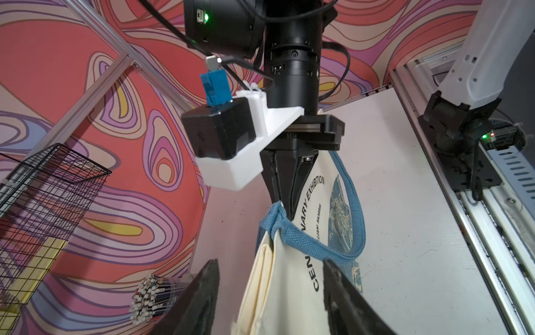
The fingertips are 385 millimeters off the table.
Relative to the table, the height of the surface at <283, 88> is 379 millimeters.
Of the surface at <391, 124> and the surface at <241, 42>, the surface at <391, 124> is lower.
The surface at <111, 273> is 200 millimeters above the table.
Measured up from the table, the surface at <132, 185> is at 247 millimeters.
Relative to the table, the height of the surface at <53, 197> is 378 millimeters.
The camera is 478 millimeters above the table.
